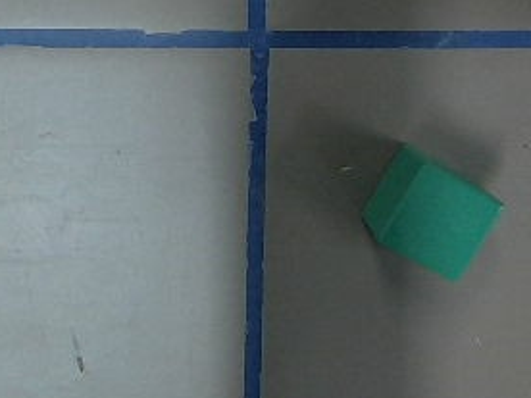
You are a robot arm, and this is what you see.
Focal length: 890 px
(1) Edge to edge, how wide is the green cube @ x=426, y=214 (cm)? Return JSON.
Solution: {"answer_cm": 6}
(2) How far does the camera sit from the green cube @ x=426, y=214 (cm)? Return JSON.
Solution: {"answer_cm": 46}
